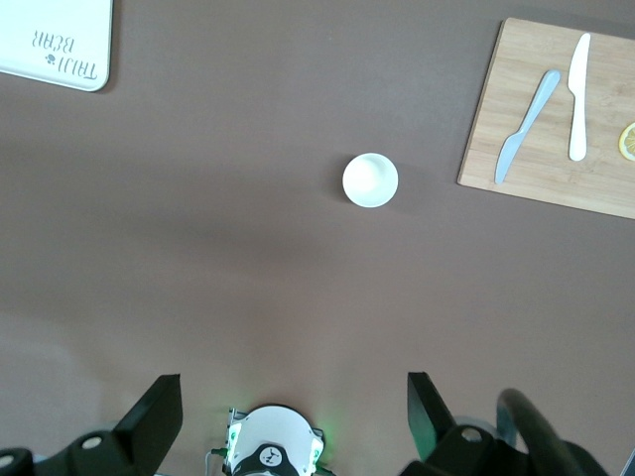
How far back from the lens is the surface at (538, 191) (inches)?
approximately 23.5 in
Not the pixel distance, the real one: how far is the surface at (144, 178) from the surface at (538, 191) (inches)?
approximately 25.2 in
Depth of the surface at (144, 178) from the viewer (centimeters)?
approximately 64.3 cm
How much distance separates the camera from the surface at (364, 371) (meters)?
approximately 0.714 m
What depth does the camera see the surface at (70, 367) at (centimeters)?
approximately 75.9 cm
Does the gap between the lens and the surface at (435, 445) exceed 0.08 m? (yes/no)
yes
